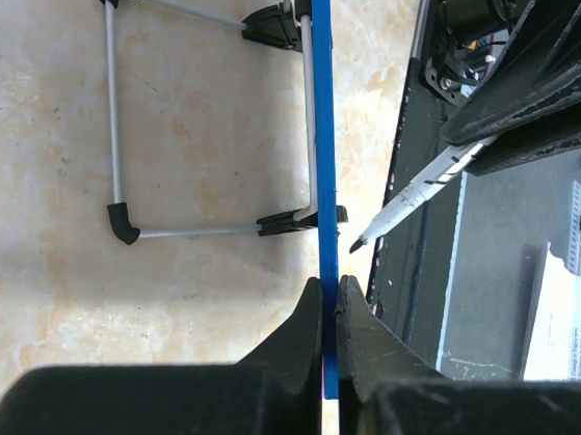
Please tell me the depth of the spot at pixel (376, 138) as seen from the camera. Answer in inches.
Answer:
approximately 17.0 inches
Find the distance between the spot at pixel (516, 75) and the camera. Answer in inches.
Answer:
approximately 5.9 inches
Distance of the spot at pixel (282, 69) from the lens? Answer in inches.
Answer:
approximately 14.3 inches
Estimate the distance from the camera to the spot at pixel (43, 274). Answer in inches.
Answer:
approximately 9.9 inches
